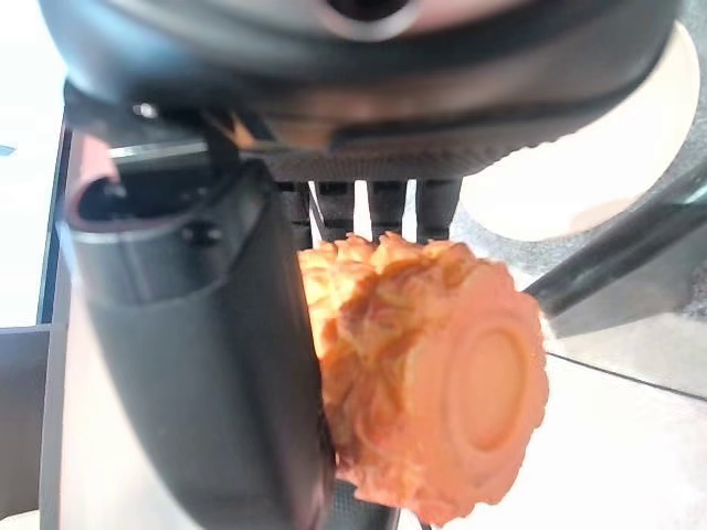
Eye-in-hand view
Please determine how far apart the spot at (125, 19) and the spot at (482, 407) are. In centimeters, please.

8.9 cm

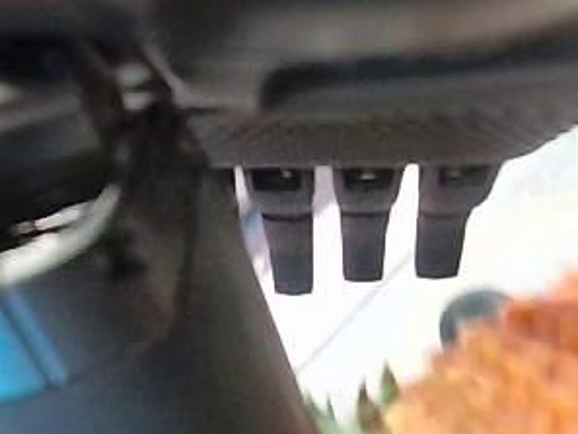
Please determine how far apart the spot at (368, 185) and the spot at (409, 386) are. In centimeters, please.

6.8 cm

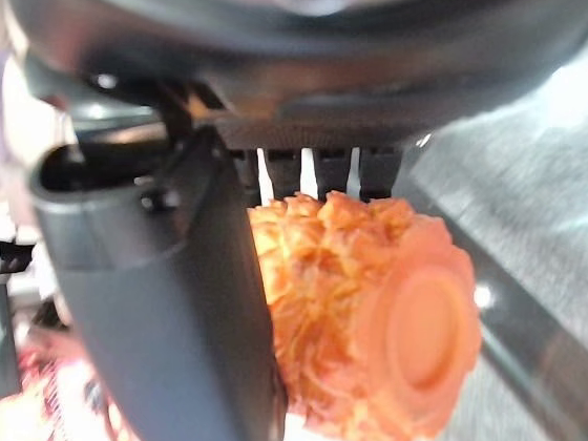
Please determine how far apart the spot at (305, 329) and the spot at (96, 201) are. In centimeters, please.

5.3 cm

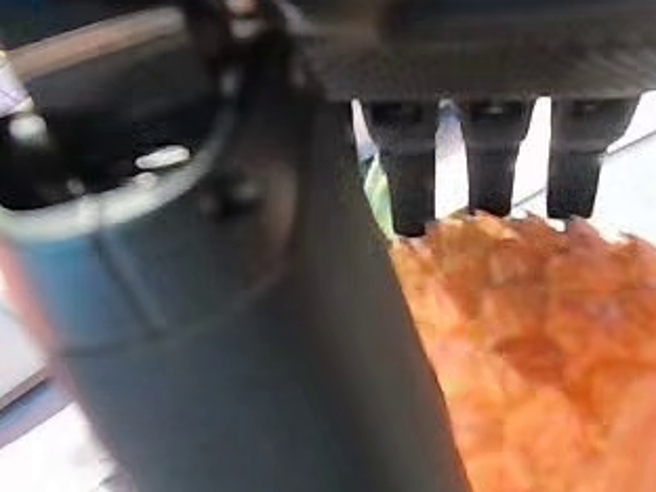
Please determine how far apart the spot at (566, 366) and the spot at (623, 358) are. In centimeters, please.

1.1 cm

